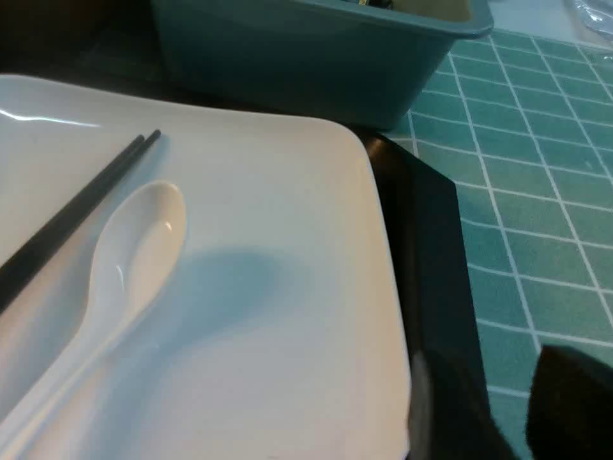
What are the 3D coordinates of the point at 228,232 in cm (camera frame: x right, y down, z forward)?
(-3.9, 0.1, 29.3)

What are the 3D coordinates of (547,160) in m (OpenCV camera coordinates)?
(0.171, -0.049, 0.421)

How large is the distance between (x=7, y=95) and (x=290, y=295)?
0.199m

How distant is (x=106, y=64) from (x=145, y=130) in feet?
0.329

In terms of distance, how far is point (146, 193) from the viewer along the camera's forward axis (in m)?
0.286

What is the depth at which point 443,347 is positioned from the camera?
238 millimetres

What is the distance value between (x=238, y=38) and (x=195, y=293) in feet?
0.576

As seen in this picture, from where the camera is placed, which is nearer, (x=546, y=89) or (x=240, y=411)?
(x=240, y=411)

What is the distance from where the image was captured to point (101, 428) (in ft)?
0.672

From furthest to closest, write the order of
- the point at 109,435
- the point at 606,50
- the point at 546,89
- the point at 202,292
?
the point at 606,50
the point at 546,89
the point at 202,292
the point at 109,435

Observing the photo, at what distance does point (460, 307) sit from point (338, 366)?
6.1 centimetres

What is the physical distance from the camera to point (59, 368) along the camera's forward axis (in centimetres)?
22.0

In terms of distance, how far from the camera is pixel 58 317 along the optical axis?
237 mm

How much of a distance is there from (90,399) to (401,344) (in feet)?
0.409

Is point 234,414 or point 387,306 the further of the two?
point 387,306

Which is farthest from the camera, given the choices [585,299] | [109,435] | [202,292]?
[585,299]

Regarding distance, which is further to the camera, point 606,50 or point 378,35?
point 606,50

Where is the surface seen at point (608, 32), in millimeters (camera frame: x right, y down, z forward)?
(323, -211, 639)

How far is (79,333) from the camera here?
0.764 feet

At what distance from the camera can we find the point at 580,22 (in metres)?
0.657

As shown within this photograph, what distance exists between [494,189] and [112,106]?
0.802 feet

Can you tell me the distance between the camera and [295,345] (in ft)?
0.813

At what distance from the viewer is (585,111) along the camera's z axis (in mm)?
491
